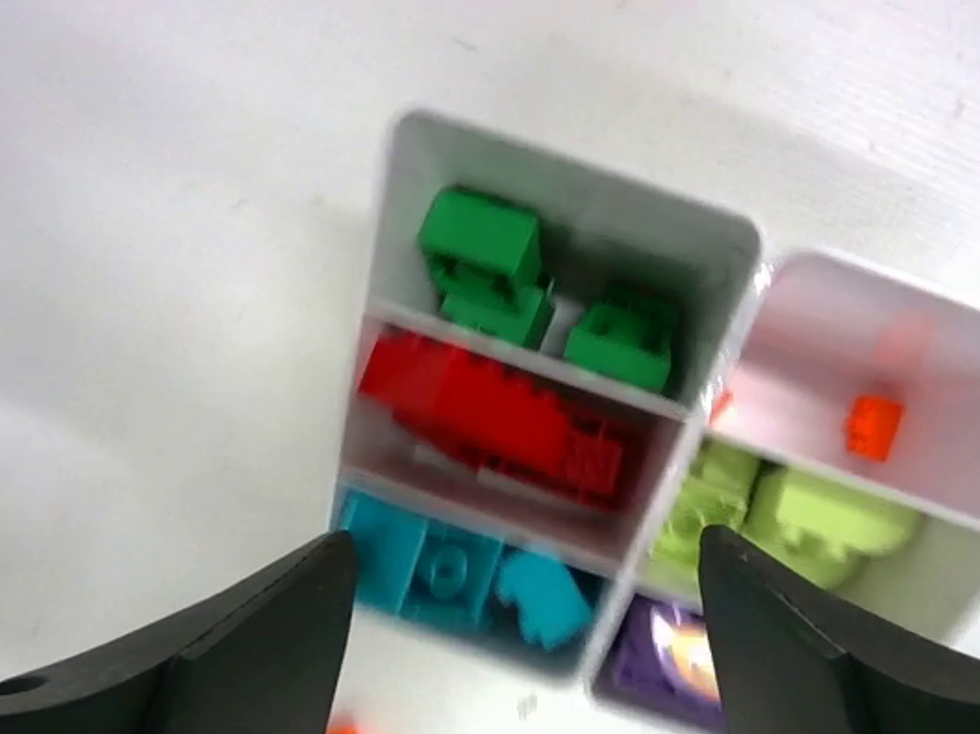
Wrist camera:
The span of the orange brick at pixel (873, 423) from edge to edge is 0.8 inches.
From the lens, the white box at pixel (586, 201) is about 7.7 inches away.
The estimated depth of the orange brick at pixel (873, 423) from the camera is 11.4 inches.
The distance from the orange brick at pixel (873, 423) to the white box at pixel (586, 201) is 6.3 inches.
